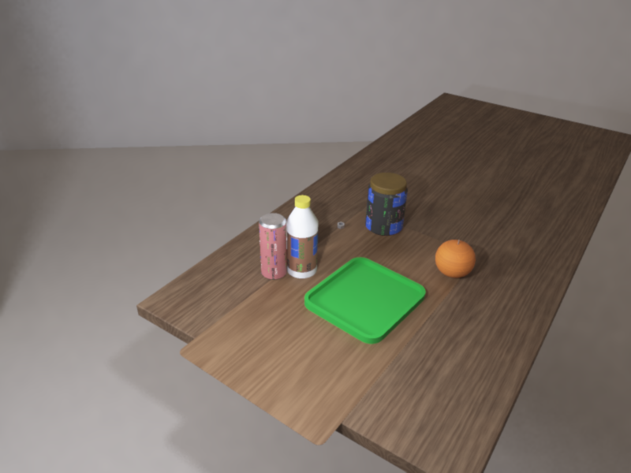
How far away from the viewer does the can near (273, 246) sit in inches? Answer in JSON.

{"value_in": 41.8}

how far away is the bottle near (302, 240) from the camera in this shot
Give it in inches. Answer in JSON.

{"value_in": 41.9}

I need to know which is nearer the camera, pixel (390, 269) or pixel (341, 389). Answer in JSON.

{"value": "pixel (341, 389)"}

Which is farther away in this picture, pixel (590, 316) or the tray near (364, 299)? Answer in JSON.

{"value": "pixel (590, 316)"}

What's the depth to the jar near (386, 203) in inches? Answer in JSON.

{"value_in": 47.2}

Find the real distance, not the image one, between the tray near (364, 299) and the jar near (386, 203). Give it in inches. Answer in JSON.

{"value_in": 9.7}

What's the spatial distance between the can near (273, 246) and the bottle near (302, 240) in inches? Answer in JSON.

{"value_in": 2.3}

